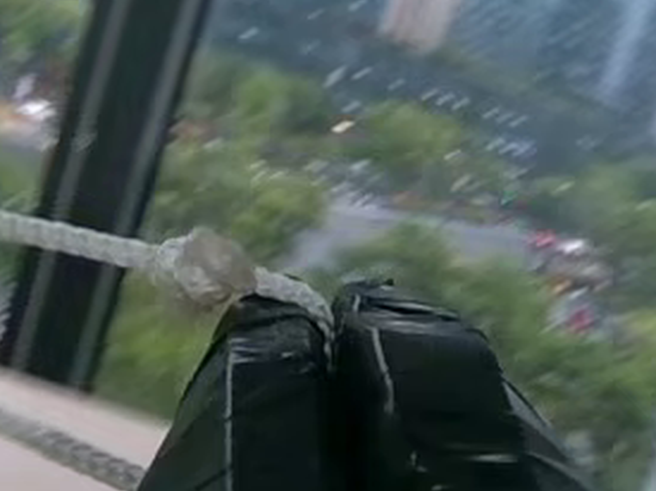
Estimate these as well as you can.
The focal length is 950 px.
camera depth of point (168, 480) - 2.7 inches
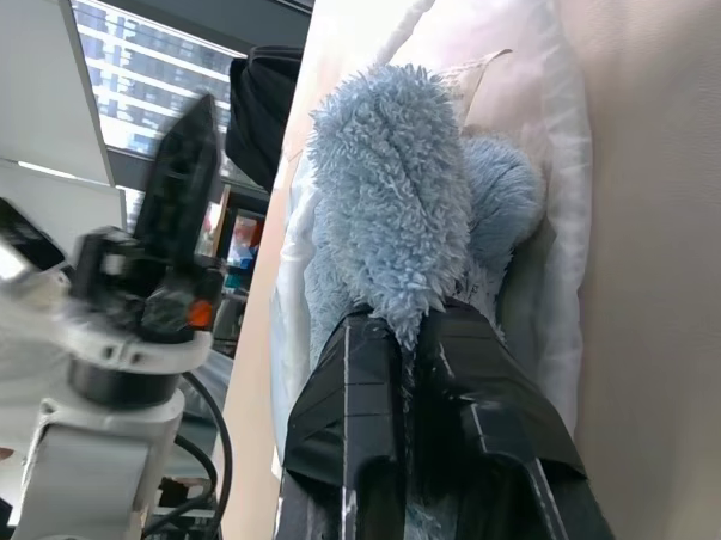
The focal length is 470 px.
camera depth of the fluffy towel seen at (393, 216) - 3.0 inches
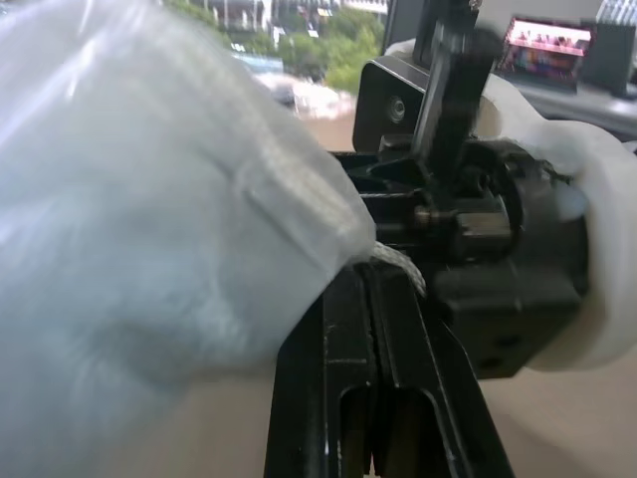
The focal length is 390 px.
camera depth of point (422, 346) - 2.4 inches
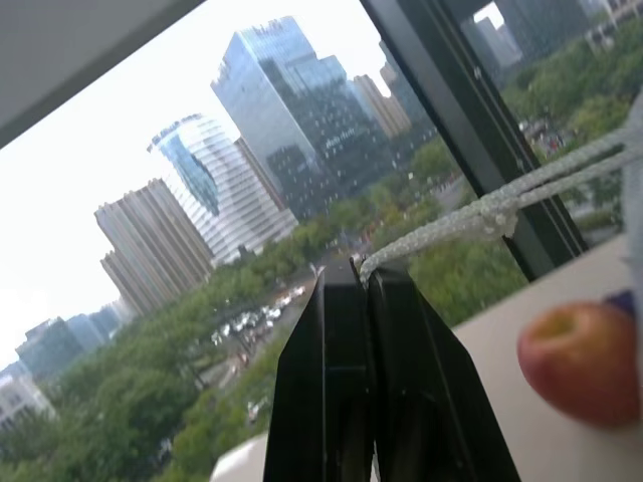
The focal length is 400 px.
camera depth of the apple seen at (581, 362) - 9.5 inches
